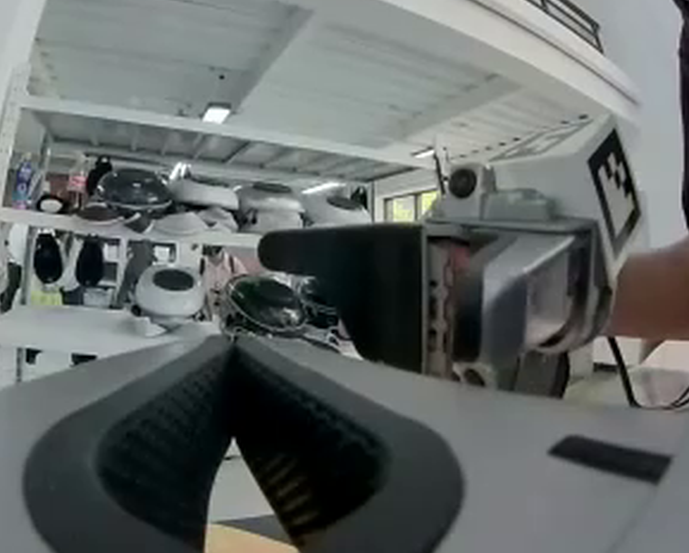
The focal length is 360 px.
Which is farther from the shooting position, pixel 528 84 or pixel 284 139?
pixel 528 84

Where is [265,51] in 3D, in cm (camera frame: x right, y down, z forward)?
(-50.8, -164.1, 226.5)

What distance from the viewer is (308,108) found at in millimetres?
3351

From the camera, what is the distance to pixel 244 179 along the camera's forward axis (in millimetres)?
1969

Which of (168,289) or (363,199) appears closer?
(168,289)

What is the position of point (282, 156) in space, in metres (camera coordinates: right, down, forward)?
(-0.309, -0.625, 1.818)

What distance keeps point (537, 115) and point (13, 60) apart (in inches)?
188.74

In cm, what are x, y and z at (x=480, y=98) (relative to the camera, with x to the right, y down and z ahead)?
(132.8, -152.5, 312.0)

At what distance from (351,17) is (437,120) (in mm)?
2139

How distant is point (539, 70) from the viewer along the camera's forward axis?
231.8 cm

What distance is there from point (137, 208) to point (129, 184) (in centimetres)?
12.2

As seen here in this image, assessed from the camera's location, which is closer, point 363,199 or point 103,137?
point 103,137

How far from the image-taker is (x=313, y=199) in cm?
172.7

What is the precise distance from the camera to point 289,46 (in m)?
2.02

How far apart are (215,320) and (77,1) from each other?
6.949 feet

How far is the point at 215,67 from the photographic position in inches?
95.63

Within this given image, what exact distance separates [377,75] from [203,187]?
2110mm

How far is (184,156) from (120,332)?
1.00 meters

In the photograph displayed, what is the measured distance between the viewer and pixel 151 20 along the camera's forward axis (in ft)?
5.55

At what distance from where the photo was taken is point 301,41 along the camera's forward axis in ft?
6.53

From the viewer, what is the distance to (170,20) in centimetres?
173.8

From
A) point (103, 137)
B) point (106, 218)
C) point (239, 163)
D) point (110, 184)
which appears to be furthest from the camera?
point (239, 163)

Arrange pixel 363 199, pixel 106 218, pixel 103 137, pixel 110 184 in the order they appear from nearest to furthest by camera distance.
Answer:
pixel 106 218 < pixel 110 184 < pixel 103 137 < pixel 363 199
